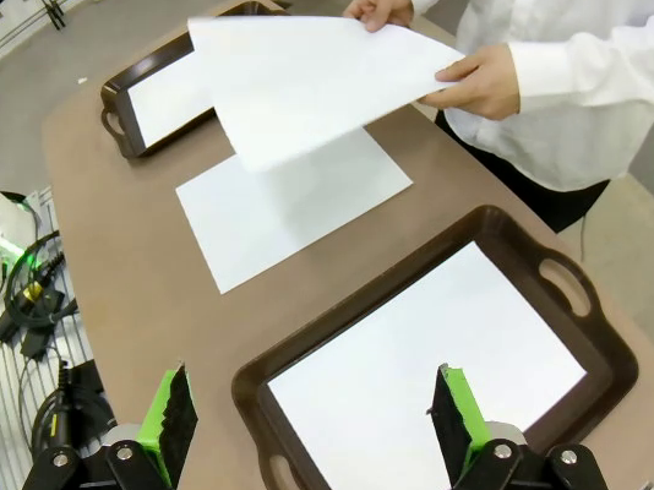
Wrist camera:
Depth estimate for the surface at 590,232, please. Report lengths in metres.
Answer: 1.430 m.
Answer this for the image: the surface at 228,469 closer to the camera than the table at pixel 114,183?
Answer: Yes
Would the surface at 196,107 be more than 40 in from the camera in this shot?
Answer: No
